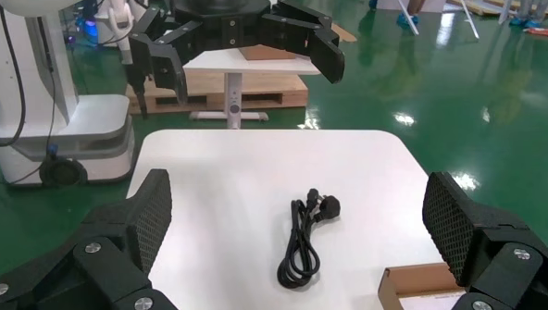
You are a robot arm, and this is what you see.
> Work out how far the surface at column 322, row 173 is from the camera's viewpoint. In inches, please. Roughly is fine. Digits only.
31
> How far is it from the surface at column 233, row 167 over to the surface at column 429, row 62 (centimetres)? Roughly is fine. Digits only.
315
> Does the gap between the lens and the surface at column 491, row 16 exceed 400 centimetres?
Yes.
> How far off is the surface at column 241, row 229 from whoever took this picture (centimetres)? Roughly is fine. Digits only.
66
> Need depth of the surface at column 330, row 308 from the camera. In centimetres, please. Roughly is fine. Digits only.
54
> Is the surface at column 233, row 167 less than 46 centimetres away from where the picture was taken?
No.
